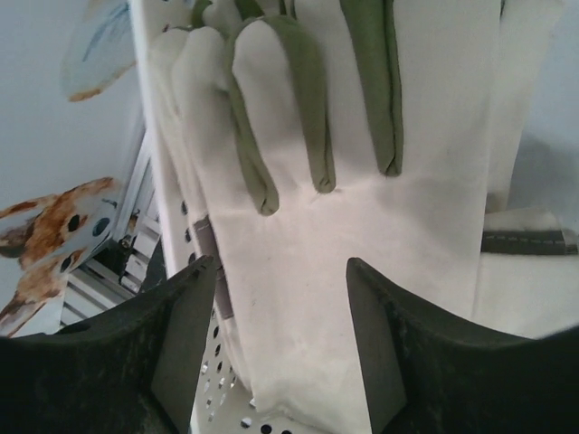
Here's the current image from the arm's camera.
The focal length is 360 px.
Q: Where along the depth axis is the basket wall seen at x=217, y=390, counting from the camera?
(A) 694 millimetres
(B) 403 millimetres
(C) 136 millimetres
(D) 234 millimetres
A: D
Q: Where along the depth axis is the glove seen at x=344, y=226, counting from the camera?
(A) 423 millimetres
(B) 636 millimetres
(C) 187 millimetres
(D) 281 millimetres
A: C
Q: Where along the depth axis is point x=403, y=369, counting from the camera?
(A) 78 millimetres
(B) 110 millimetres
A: A
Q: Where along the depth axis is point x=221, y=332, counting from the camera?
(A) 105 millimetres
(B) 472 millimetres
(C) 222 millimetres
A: C
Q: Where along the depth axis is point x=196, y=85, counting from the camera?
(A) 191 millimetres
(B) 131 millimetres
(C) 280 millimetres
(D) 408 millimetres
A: B
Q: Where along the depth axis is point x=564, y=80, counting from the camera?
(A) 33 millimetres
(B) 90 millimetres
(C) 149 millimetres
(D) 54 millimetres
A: C
